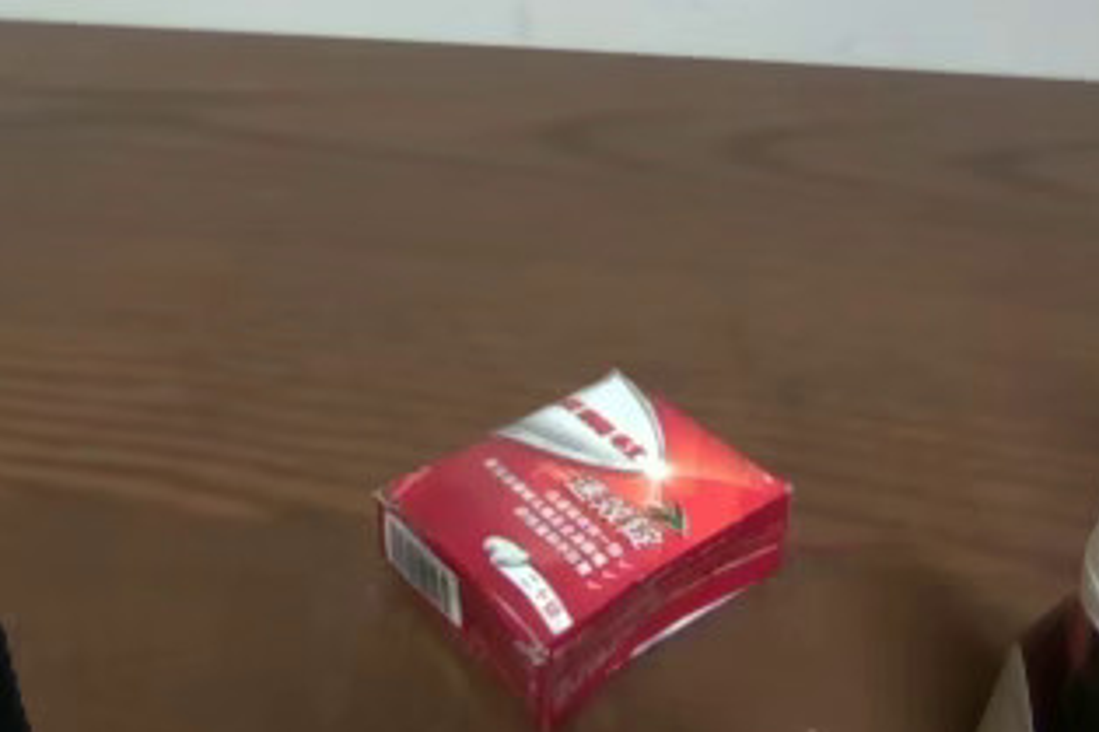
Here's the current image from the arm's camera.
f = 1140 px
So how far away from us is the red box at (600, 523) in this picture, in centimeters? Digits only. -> 28.2
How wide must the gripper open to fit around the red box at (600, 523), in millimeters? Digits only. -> 85
